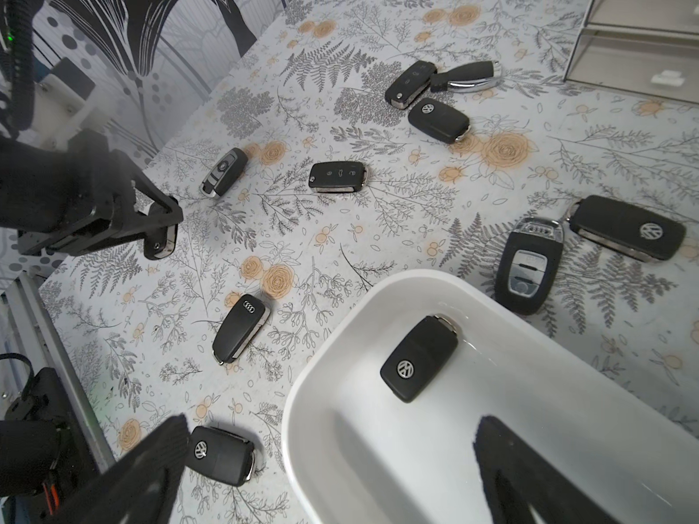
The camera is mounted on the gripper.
Operator: Are my finger tips less than 30 cm off from the round badge at x=405, y=370?
Robot: Yes
